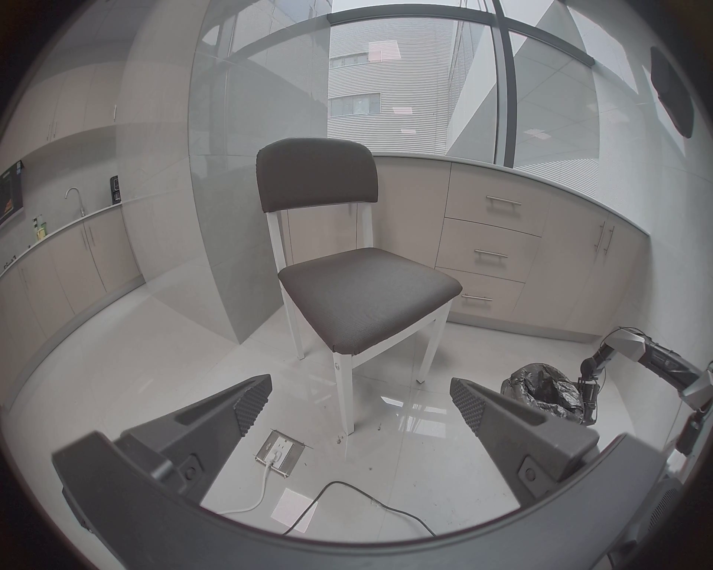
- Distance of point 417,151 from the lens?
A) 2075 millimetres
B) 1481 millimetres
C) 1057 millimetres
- C
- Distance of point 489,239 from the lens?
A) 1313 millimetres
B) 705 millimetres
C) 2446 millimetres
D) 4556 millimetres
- B
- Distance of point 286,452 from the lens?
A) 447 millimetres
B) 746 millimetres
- A
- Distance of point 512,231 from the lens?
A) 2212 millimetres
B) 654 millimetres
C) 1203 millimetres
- B
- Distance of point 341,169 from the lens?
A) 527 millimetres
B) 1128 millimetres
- A
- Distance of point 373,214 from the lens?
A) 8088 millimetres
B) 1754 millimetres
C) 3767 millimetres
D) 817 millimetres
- D
